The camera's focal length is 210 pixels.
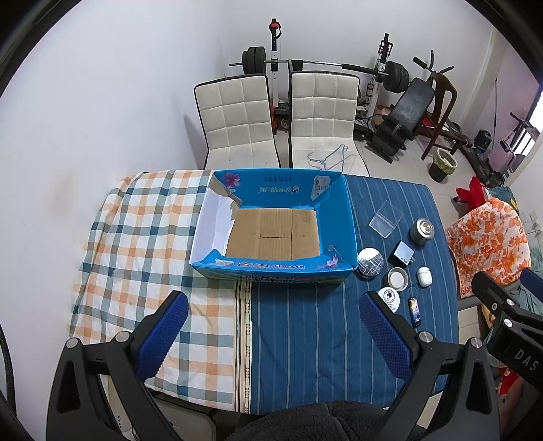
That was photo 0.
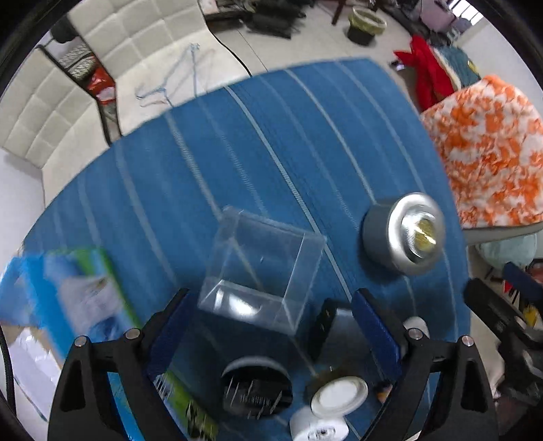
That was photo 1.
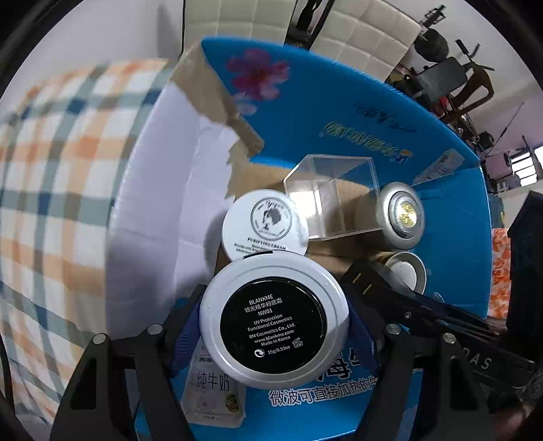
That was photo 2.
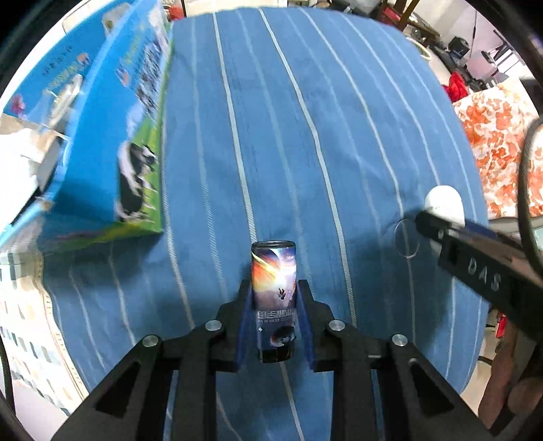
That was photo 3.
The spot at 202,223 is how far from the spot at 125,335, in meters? About 0.122 m.
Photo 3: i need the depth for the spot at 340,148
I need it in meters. About 0.158 m.
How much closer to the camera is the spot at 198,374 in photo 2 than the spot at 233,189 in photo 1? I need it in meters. 0.050 m.
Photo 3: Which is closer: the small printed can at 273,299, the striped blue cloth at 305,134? The small printed can.
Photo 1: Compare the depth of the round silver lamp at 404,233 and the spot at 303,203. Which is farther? The spot at 303,203.
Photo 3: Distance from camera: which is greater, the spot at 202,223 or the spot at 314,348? The spot at 202,223.
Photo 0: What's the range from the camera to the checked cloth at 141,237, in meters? About 0.566 m.
